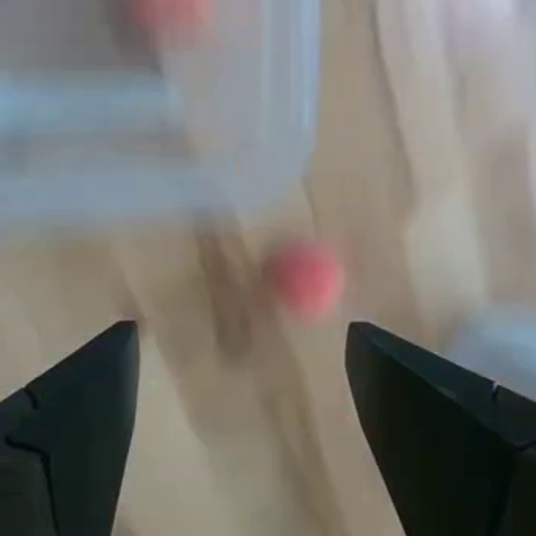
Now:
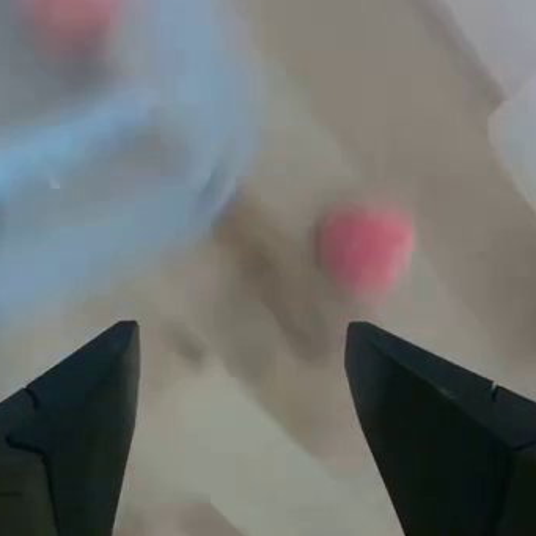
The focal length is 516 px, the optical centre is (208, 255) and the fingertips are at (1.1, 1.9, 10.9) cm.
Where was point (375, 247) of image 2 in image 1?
[314, 282]
